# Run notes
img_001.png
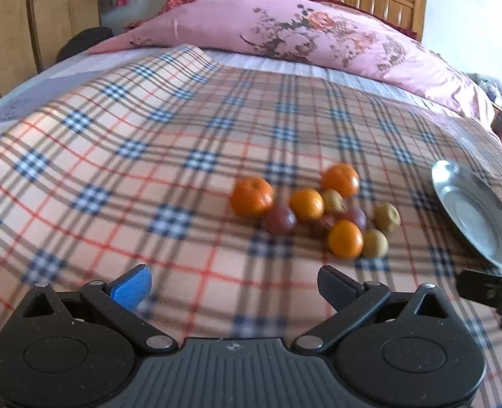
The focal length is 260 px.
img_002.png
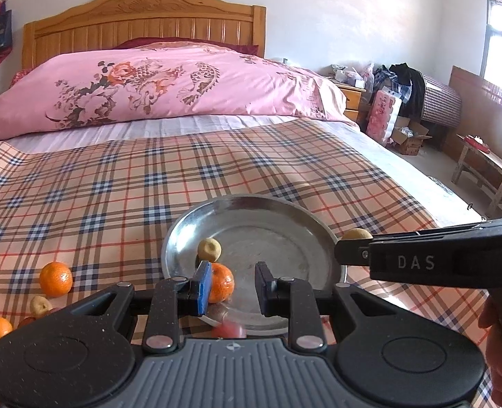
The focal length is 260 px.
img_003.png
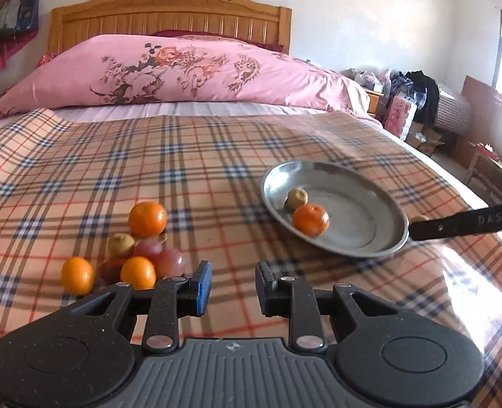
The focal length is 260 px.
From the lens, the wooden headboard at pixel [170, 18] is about 58 inches away.
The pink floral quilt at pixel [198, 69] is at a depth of 30 inches.
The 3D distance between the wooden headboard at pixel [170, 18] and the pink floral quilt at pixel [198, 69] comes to 49 inches.
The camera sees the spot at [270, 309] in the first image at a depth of 7 inches.
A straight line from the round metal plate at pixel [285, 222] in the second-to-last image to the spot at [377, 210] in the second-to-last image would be 6 inches long.
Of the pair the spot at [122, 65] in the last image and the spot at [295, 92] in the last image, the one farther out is the spot at [295, 92] in the last image.
